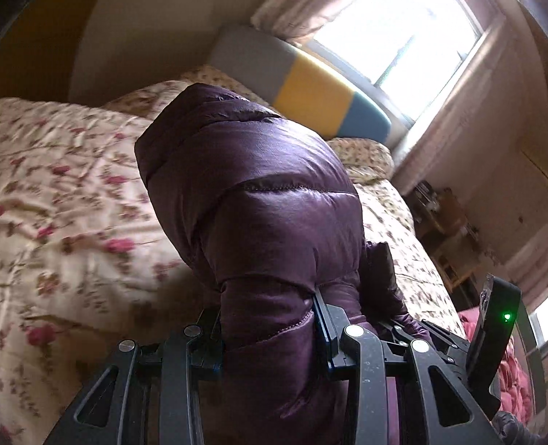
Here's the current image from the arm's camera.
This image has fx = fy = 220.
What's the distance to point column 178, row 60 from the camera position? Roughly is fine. approx. 80 cm
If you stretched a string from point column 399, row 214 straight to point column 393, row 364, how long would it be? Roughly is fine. approx. 115 cm
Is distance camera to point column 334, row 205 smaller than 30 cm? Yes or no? yes
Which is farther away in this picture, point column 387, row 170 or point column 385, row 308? point column 387, row 170
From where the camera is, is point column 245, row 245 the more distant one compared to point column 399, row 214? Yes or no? no
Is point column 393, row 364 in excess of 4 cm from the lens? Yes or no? yes
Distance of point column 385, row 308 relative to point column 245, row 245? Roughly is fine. approx. 17 cm
